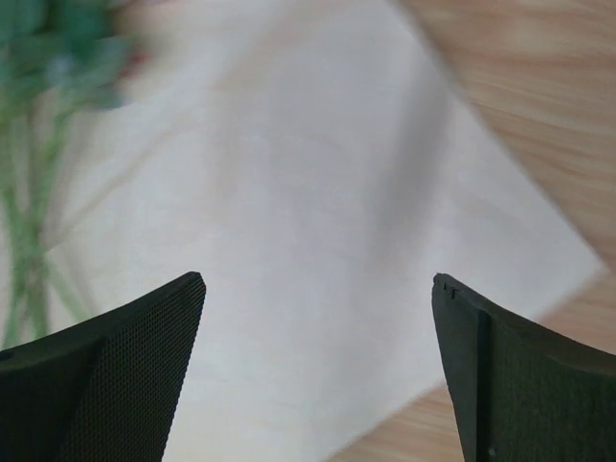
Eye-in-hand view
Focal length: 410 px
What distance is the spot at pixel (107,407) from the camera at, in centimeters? Looks like 8.8 cm.
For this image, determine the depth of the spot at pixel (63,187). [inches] 12.5 in, roughly.
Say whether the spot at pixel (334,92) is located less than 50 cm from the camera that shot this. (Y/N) Y
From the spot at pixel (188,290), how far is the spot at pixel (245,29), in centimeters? About 20.2 cm.
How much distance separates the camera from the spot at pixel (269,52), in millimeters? The depth is 269 mm.
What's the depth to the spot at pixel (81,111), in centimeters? Estimated at 30.5 cm.
